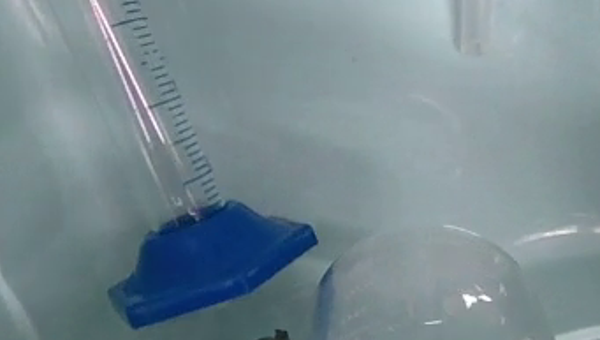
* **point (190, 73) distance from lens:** 22.4 cm
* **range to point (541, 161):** 21.9 cm
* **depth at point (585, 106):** 21.4 cm
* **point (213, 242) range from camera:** 20.8 cm
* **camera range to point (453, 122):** 21.9 cm
